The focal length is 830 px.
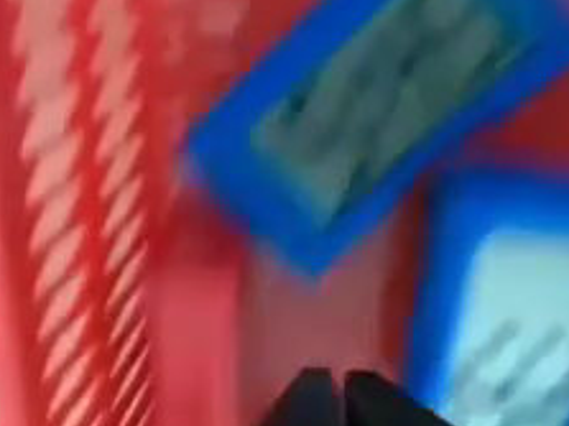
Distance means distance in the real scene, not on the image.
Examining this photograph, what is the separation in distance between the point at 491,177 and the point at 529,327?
2.7cm

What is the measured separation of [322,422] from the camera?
0.285ft

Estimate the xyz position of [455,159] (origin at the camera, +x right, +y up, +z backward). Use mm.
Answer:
(28, 9, -138)

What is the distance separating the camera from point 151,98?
14.9cm

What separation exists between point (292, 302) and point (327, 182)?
3.0cm

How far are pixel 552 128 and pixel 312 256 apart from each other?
5.0cm

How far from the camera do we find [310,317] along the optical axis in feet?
0.517

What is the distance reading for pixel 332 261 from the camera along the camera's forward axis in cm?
13.9

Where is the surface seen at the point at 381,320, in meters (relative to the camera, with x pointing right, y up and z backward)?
(0.018, -0.021, -0.159)

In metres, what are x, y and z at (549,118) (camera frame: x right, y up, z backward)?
(0.047, 0.017, -0.150)

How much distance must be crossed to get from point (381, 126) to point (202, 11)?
42 millimetres

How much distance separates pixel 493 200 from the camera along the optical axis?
0.133 m

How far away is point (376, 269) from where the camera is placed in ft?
0.507

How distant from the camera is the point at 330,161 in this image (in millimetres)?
135

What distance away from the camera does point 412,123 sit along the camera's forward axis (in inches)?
5.22

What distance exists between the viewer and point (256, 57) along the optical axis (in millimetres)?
152

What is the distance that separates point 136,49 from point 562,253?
80 mm

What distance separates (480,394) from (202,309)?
5.1 centimetres
